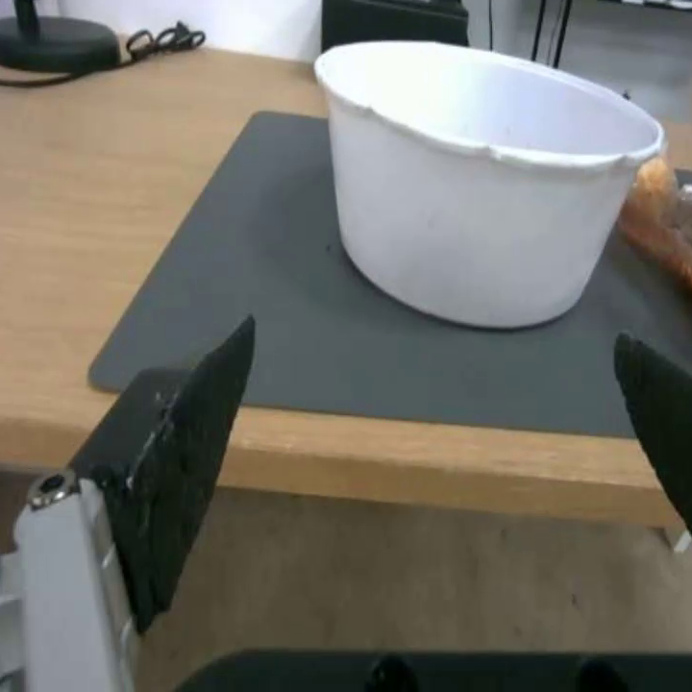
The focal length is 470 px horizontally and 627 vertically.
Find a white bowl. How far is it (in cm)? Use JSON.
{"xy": [483, 192], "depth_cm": 24.3}
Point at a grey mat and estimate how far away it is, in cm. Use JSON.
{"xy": [252, 288], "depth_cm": 29.6}
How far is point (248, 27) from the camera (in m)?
0.744
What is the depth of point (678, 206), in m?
0.443
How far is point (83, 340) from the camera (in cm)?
25.2
